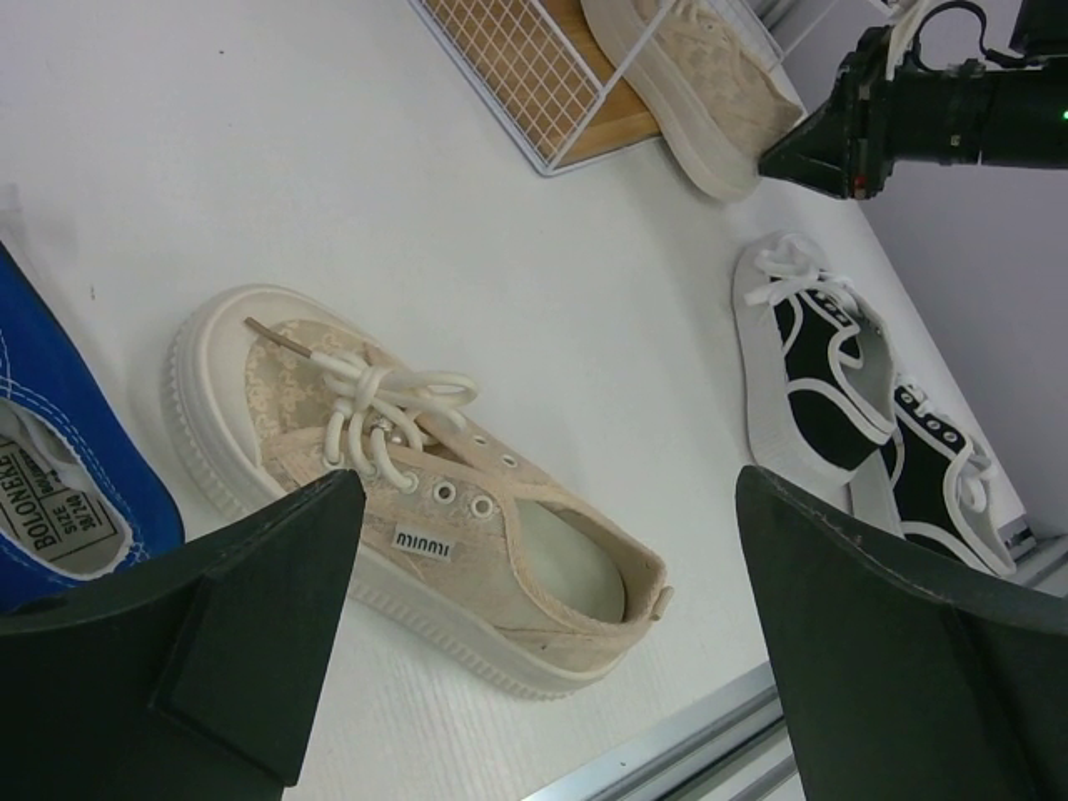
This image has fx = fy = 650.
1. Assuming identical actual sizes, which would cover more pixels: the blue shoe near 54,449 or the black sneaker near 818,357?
the blue shoe
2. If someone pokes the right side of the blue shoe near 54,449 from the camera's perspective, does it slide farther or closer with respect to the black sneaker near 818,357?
farther
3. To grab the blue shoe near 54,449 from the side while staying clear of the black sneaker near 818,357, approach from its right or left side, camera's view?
left
